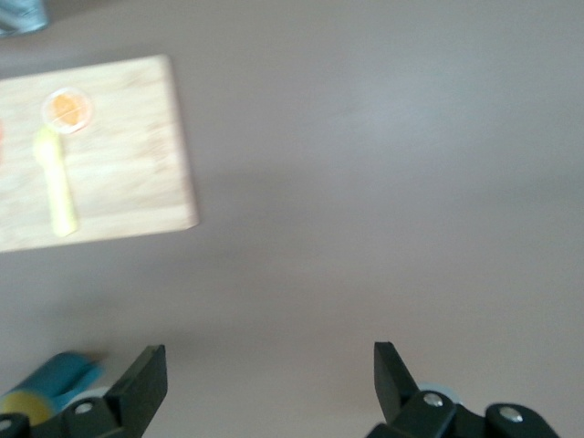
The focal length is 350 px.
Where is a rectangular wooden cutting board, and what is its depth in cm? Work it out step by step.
Pixel: (126, 169)
Endpoints: (77, 69), (99, 239)
Size in the image = √((99 − 77)² + (239 − 69)²) = 171 px
Real size ≈ 24.3 cm
Depth = focal length × real size ÷ size in the image = 350 × 24.3 ÷ 171 = 49.7 cm
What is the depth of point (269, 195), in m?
0.517
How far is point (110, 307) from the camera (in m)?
0.562
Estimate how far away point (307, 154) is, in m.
0.503
